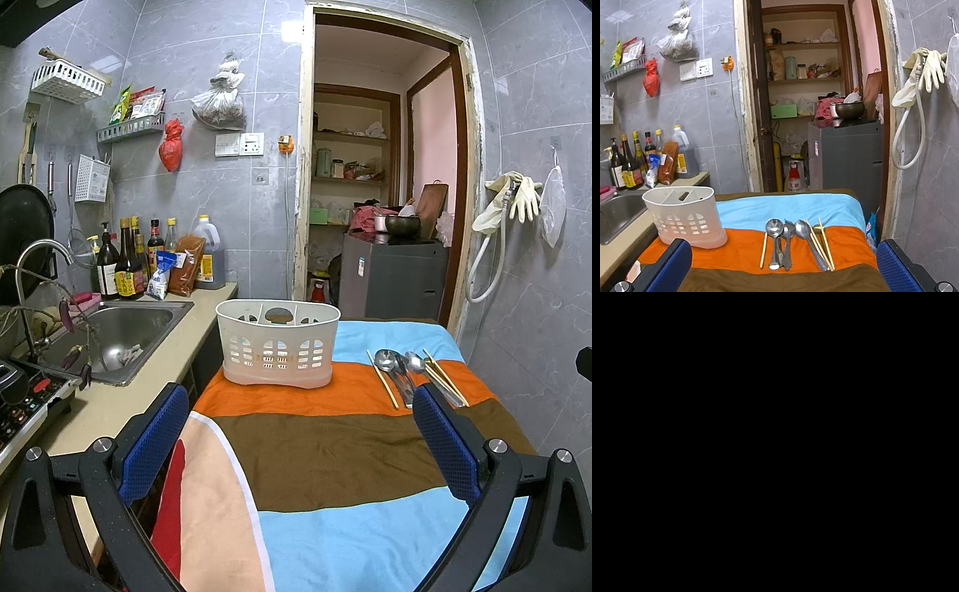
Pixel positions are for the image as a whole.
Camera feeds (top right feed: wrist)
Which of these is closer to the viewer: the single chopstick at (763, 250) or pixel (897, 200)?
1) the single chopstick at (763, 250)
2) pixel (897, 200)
1) the single chopstick at (763, 250)

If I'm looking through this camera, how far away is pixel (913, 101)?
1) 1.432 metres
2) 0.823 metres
2) 0.823 metres

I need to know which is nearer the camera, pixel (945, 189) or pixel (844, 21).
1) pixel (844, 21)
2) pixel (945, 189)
2) pixel (945, 189)

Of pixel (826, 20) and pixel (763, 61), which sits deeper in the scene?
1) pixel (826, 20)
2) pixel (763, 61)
1) pixel (826, 20)

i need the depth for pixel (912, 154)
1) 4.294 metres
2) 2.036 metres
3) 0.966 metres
3) 0.966 metres

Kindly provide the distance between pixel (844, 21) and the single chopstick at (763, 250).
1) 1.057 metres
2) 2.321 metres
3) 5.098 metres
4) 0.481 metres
2) 2.321 metres

